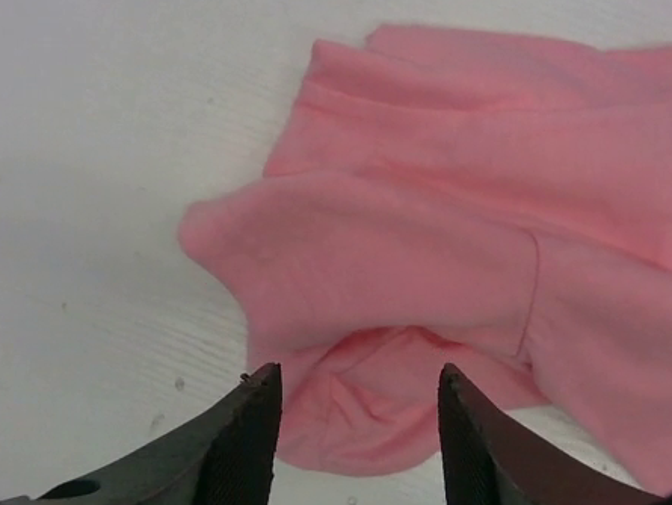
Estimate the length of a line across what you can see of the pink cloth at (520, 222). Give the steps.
Physical span ≈ 15.0 cm
Endpoints: (518, 406), (524, 37)
Span in pixels = √((524 − 518)² + (406 − 37)²) = 369 px
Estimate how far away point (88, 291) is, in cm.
25.4
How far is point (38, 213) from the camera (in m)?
0.252
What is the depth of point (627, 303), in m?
0.213
